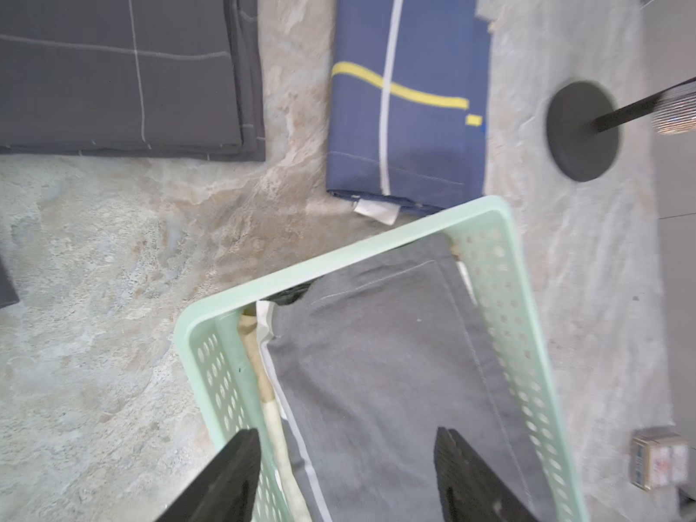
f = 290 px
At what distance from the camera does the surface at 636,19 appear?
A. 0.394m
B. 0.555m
A
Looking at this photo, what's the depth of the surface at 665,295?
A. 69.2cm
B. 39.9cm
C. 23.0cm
B
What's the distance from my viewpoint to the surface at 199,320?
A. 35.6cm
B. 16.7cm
B
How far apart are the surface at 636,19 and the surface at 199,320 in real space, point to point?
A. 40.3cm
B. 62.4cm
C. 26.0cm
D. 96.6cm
B
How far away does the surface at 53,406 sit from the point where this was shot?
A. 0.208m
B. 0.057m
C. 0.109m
A
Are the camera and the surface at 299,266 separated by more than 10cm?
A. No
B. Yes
B
